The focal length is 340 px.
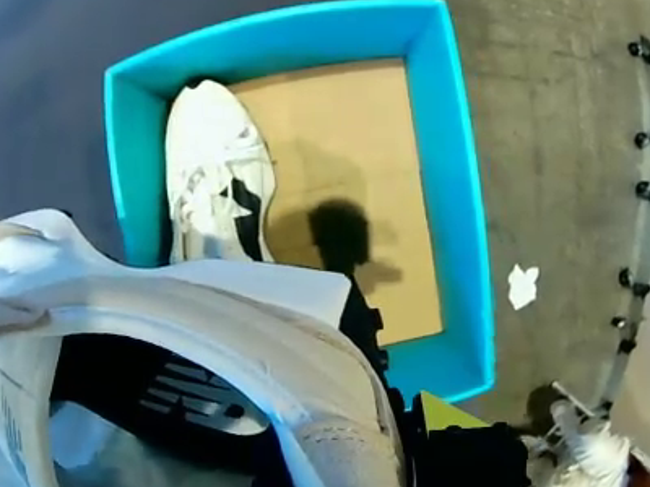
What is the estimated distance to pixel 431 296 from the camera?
41.1cm

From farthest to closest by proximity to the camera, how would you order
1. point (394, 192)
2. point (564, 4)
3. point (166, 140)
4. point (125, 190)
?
point (564, 4) → point (394, 192) → point (166, 140) → point (125, 190)

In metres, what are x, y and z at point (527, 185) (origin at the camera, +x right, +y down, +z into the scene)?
(0.777, -0.241, 1.156)

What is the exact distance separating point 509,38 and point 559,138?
1.553ft

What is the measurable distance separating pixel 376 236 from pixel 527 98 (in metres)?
1.150

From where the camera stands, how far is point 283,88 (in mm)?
365

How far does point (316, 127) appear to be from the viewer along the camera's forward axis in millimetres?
374

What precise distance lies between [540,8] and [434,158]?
55.32 inches

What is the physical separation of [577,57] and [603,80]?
0.602ft

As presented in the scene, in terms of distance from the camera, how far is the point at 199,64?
0.934 feet

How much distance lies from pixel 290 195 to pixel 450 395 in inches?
10.81

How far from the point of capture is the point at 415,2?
226 mm

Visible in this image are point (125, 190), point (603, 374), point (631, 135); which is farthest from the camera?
point (603, 374)

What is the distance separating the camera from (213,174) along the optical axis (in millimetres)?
293

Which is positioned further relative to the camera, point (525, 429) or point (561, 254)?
point (525, 429)

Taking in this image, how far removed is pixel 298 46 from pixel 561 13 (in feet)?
5.013

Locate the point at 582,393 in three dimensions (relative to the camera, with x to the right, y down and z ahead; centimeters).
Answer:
(140.3, 84.1, 136.9)

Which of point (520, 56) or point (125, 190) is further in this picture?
point (520, 56)

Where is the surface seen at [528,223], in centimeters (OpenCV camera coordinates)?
(80.1, -9.3, 118.4)

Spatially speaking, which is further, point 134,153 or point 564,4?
point 564,4

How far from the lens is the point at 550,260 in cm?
121.5

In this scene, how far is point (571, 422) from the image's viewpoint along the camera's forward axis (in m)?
1.058

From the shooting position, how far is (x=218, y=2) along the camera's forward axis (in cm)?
34.7
